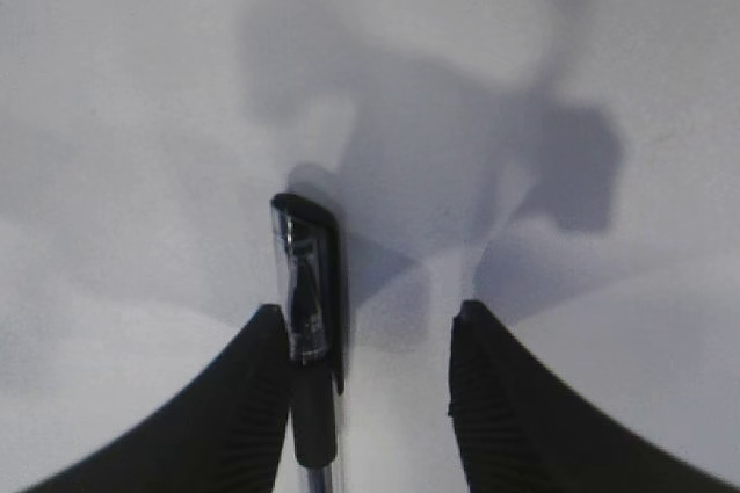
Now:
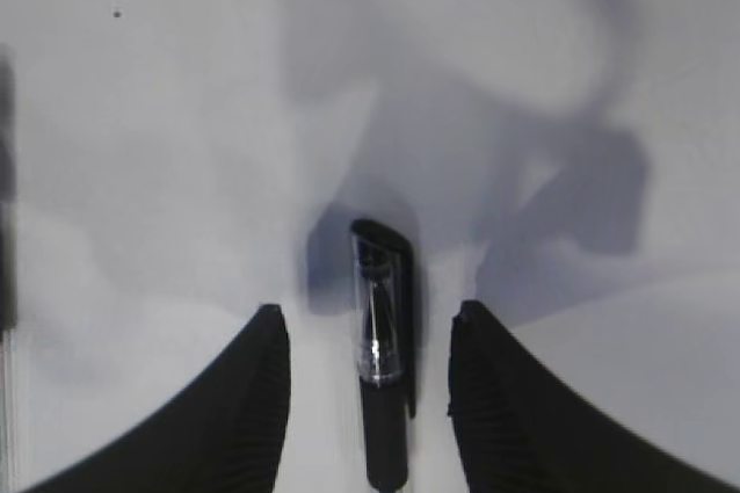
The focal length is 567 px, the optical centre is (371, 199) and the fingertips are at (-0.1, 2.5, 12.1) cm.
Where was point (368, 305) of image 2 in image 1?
[292, 282]
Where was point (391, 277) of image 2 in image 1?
[315, 252]
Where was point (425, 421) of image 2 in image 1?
[353, 396]
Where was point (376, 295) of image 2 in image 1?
[300, 271]
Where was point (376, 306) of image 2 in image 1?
[300, 283]
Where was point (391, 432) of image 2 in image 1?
[318, 409]
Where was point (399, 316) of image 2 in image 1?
[324, 291]
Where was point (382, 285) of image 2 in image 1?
[305, 261]
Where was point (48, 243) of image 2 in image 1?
out of view
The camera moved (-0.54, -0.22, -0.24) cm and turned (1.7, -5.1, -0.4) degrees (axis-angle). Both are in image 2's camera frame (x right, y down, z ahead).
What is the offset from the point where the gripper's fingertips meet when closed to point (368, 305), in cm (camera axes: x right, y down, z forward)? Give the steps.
Same point in image 1: (292, 282)
Lens distortion: small
With the camera's turn undone = (292, 282) rotated by (-1.7, 5.1, 0.4) degrees = (342, 298)
Disparity in x = 342 - 368 = -26 px
Pixels from centre = 342 - 371 = -29 px
Depth = (focal length · move right - pixels from centre · move ahead) / disparity = (567 · (-0.54) - (-29) · (-0.24)) / (-26) = (-306.18 - 6.96) / (-26) = -313.14 / (-26) = 12.0 cm
Right of the camera = (x - centre x) · depth / focal length = (368 - 371) · 12.0 / 567 = -0.1 cm
Down from the camera = (y - centre y) · depth / focal length = (305 - 199) · 12.0 / 567 = 2.2 cm
Offset = (right, down, depth) - fingertips = (-0.1, 2.2, 12.0) - (-0.1, 2.5, 12.1) = (0.0, -0.3, -0.1) cm
If I closed now, would that point be between the fingertips? yes
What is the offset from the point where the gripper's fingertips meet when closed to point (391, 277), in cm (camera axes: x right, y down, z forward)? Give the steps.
Same point in image 1: (315, 252)
Lens distortion: small
With the camera's turn undone = (315, 252) rotated by (-1.7, 5.1, 0.4) degrees = (365, 269)
Disparity in x = 365 - 391 = -26 px
Pixels from centre = 365 - 371 = -6 px
Depth = (focal length · move right - pixels from centre · move ahead) / disparity = (567 · (-0.54) - (-6) · (-0.24)) / (-26) = (-306.18 - 1.44) / (-26) = -307.62 / (-26) = 11.8 cm
Right of the camera = (x - centre x) · depth / focal length = (391 - 371) · 11.8 / 567 = 0.4 cm
Down from the camera = (y - centre y) · depth / focal length = (277 - 199) · 11.8 / 567 = 1.6 cm
Offset = (right, down, depth) - fingertips = (0.4, 1.6, 11.8) - (-0.1, 2.5, 12.1) = (0.5, -0.9, -0.3) cm
If I closed now, would that point be between the fingertips? yes
